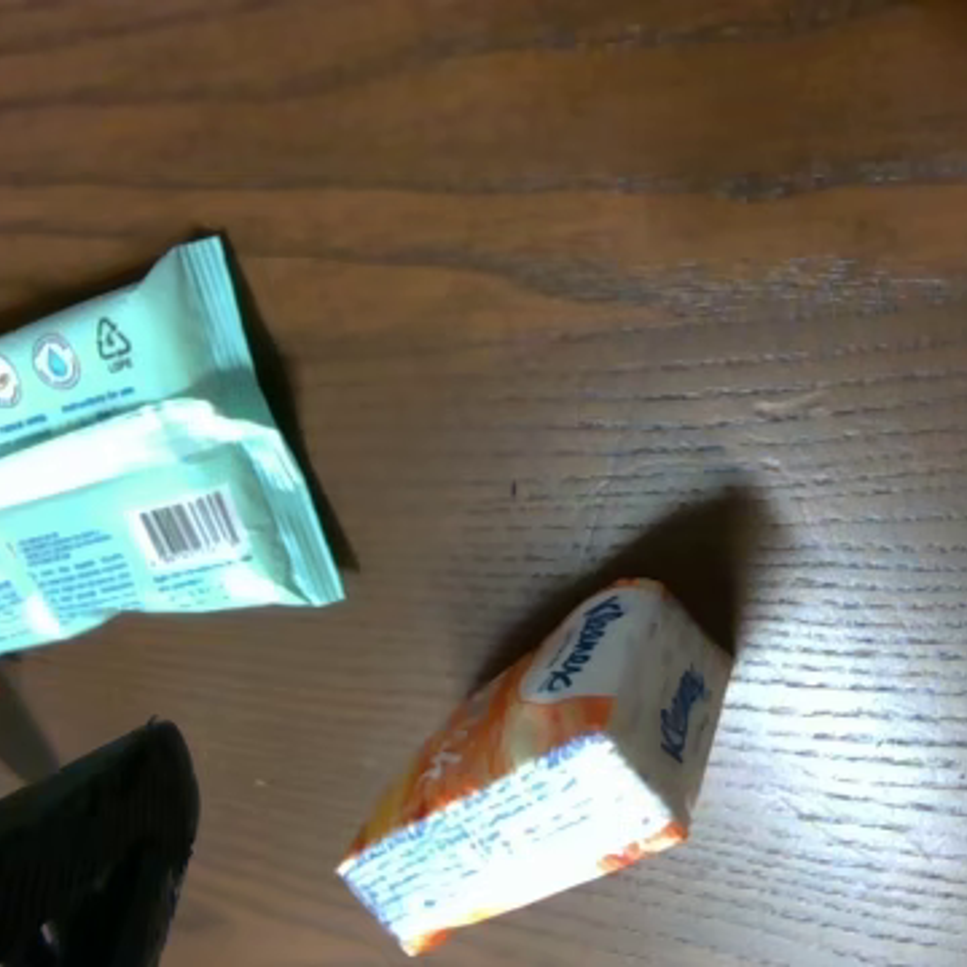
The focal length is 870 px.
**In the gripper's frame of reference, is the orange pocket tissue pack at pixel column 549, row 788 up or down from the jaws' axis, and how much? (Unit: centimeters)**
3.3 cm down.

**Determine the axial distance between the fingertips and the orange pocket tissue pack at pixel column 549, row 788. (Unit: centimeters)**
About 3.6 cm.

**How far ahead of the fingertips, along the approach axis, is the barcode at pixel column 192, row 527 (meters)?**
About 0.106 m.

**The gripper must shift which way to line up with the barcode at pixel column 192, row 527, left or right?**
Left.

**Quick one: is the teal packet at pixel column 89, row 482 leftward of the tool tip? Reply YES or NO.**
YES.

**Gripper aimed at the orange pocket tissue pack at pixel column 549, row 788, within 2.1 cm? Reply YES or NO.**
NO.

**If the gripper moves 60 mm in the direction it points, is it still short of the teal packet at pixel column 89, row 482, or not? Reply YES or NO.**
YES.

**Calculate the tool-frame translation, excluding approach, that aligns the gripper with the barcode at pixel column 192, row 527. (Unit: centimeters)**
9.8 cm left, 2.3 cm down.

